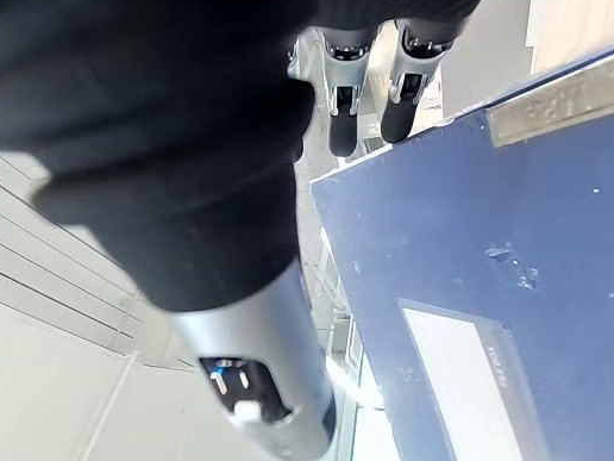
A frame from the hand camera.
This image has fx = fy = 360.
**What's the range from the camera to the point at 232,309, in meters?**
0.072 m

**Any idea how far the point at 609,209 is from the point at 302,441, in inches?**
4.2 in

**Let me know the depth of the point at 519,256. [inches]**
5.8 in

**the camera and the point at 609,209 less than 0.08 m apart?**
No

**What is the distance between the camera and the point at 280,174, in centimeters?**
7.1 cm

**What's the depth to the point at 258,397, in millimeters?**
77 mm

